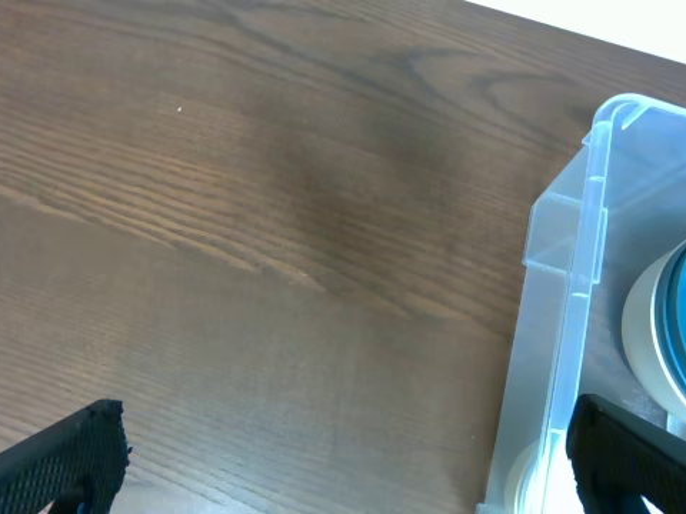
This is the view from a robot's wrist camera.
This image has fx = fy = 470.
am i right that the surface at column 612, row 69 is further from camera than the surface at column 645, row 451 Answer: Yes.
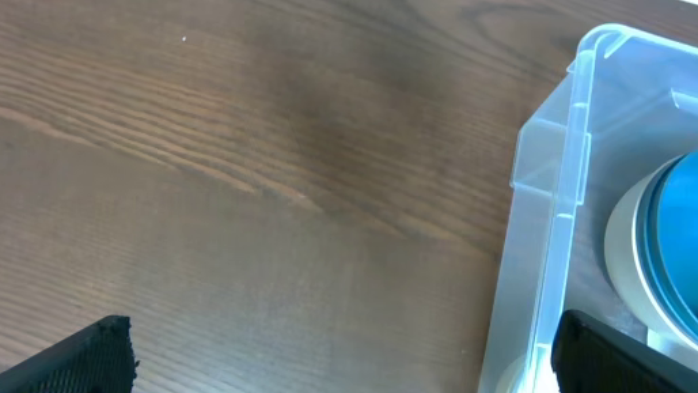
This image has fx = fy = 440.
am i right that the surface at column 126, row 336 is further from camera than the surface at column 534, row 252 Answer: No.
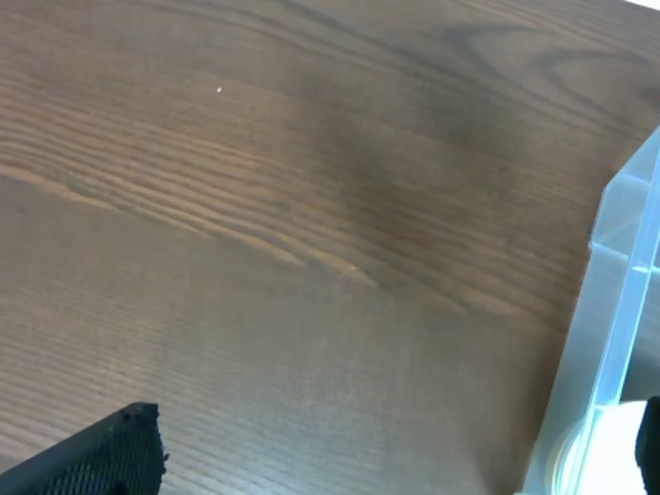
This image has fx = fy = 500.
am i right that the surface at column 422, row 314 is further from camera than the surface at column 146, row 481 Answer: Yes.
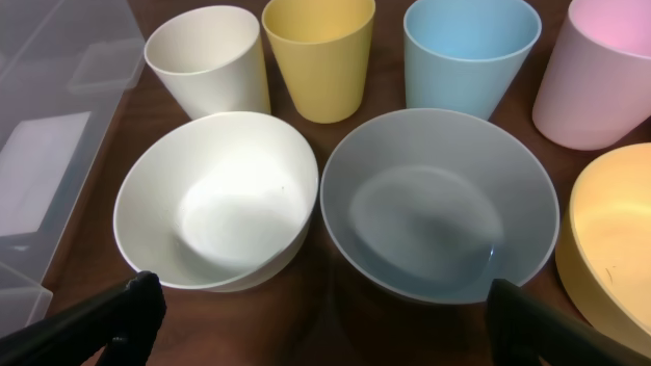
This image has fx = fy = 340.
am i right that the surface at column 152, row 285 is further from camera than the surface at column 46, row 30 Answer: No.
